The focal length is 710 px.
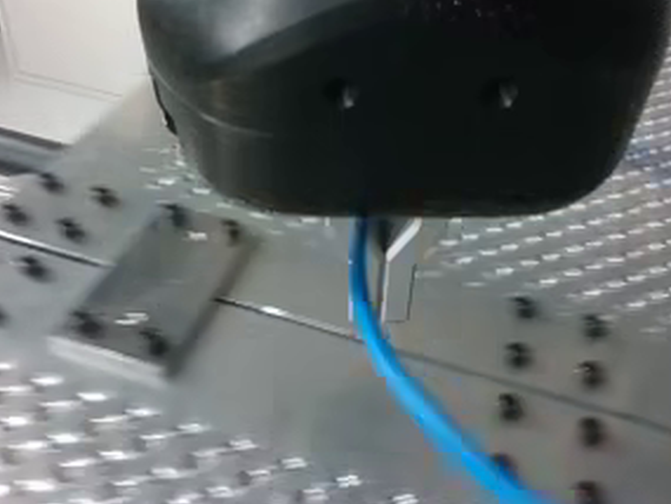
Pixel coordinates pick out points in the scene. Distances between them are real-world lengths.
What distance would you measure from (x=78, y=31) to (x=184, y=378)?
62.44 inches

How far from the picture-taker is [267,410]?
0.270 metres

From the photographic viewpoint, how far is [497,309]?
0.323m

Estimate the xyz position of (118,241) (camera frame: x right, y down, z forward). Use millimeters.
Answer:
(-103, -5, 339)

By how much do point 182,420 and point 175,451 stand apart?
0.53 inches

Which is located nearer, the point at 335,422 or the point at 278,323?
the point at 335,422

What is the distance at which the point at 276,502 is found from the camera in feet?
0.789

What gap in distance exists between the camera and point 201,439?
0.257 m

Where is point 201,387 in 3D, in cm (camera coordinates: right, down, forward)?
(-5.2, 5.3, 27.6)

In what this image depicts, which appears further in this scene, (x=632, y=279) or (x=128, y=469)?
(x=632, y=279)

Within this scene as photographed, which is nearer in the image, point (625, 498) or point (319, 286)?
point (625, 498)

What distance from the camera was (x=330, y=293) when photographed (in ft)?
1.059

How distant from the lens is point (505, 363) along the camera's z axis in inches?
11.73

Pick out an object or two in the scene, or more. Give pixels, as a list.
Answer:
- blue cable [408, 392]

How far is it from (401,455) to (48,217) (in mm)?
207

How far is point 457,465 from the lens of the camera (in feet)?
0.847

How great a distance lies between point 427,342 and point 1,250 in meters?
0.197

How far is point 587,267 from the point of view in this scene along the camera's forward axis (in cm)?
35.2
